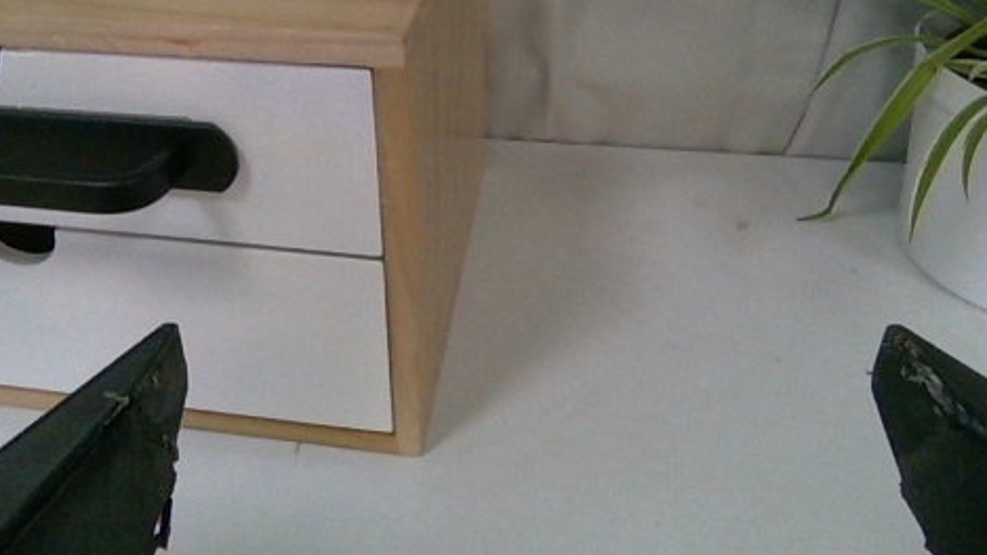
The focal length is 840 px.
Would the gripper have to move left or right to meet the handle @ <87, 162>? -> left
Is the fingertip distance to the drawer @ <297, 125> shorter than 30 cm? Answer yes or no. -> Yes
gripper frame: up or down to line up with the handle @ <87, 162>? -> down
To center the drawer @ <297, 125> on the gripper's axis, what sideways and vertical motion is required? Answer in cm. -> 6.1 to the left, then 6.9 down
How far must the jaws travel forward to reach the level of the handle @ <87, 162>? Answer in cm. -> 17.9
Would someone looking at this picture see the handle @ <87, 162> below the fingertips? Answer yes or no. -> No
